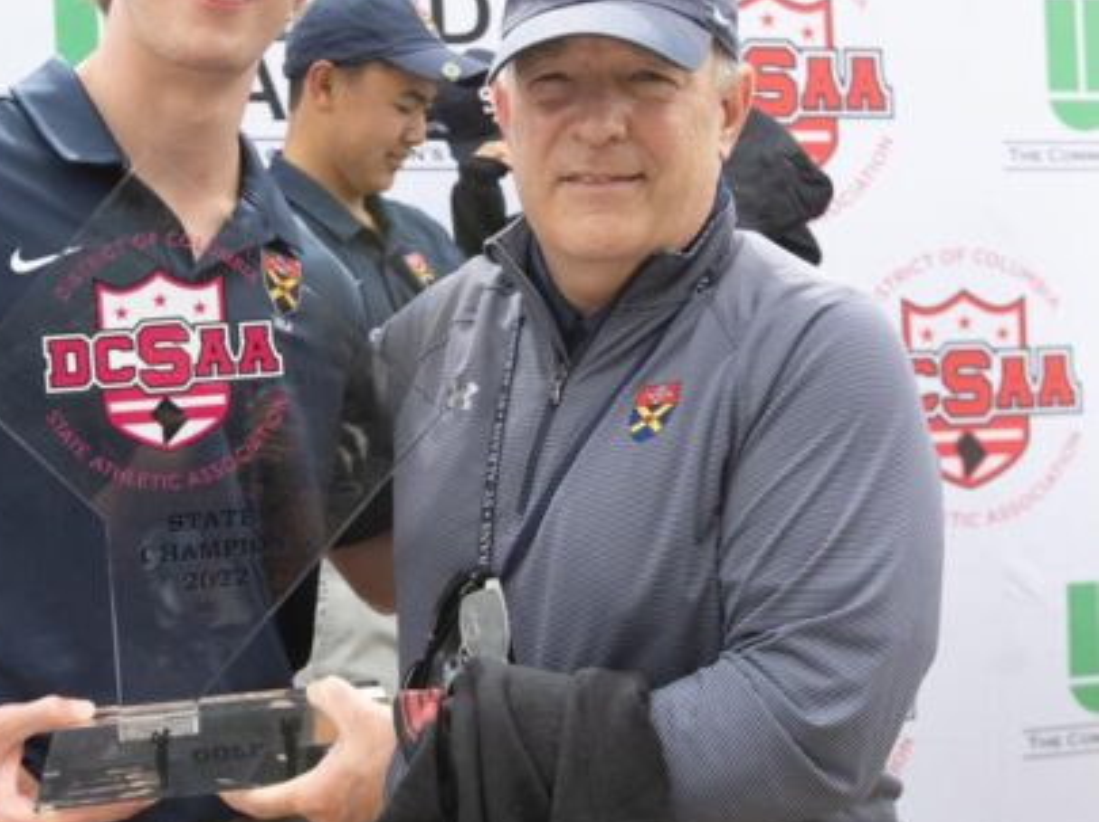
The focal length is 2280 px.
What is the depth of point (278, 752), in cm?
148.9
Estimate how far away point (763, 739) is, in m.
1.367
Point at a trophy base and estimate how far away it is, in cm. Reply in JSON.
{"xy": [183, 750], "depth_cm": 147.8}
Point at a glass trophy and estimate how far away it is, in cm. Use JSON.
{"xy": [191, 481], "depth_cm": 151.0}
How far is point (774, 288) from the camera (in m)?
1.489
